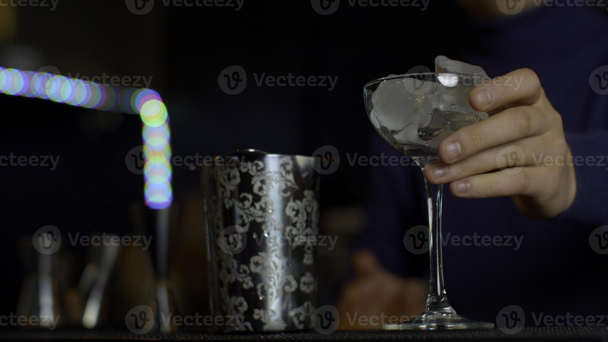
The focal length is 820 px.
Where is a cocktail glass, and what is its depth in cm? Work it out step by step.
Position in the image: (420, 140)
Opposite edges: (418, 74), (442, 328)
Size in the image = sqrt((442 - 418)**2 + (328 - 74)**2) = 255 px
Physical size ~ 17.5 cm
Distance = focal length * physical size / size in the image = 820 * 17.5 / 255 = 56.3 cm
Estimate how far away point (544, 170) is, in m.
0.666
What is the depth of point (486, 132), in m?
0.569
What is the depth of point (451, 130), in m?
0.567
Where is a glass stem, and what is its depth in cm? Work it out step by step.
Position in the image: (436, 254)
Opposite edges: (433, 185), (438, 312)
Size in the image = sqrt((438 - 433)**2 + (312 - 185)**2) = 127 px
Physical size ~ 8.8 cm
Distance = focal length * physical size / size in the image = 820 * 8.8 / 127 = 56.8 cm
